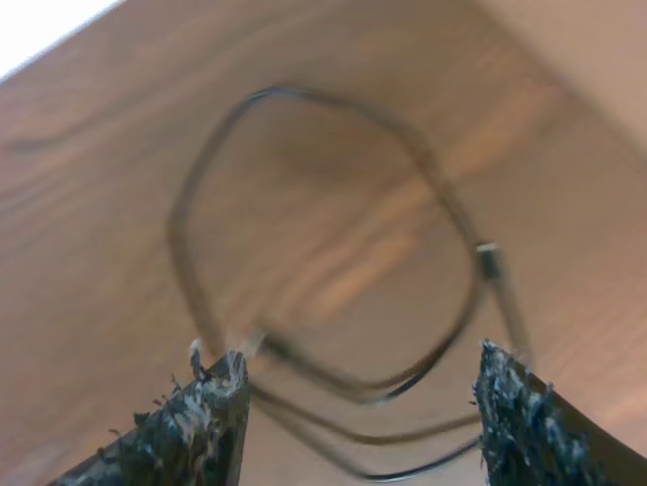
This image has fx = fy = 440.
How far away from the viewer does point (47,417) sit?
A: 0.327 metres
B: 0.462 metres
A
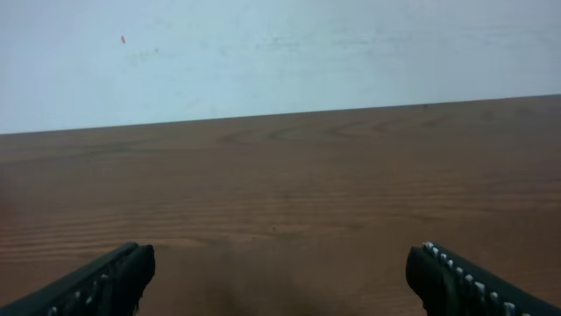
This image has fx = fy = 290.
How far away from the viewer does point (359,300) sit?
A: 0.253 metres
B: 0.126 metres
A
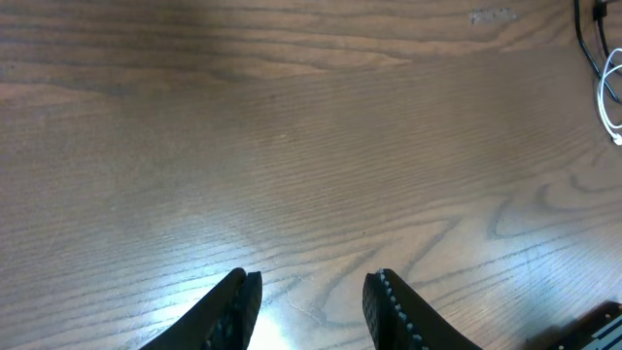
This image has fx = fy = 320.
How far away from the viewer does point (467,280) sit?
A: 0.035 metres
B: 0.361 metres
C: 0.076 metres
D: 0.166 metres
B
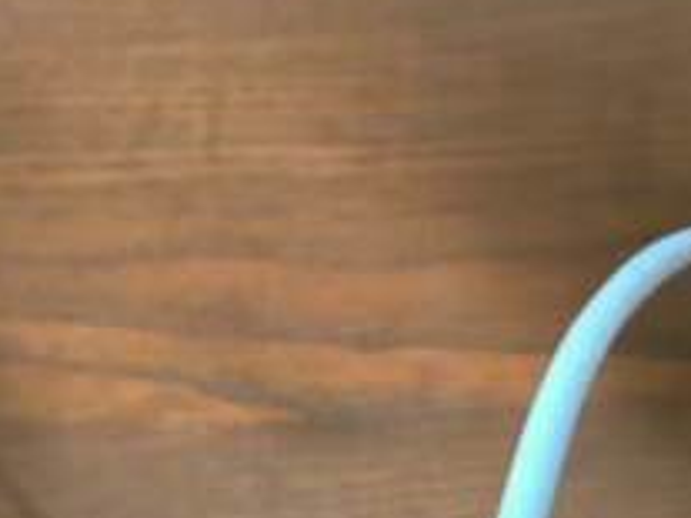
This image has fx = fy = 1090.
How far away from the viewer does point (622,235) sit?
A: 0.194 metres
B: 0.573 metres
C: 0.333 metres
C
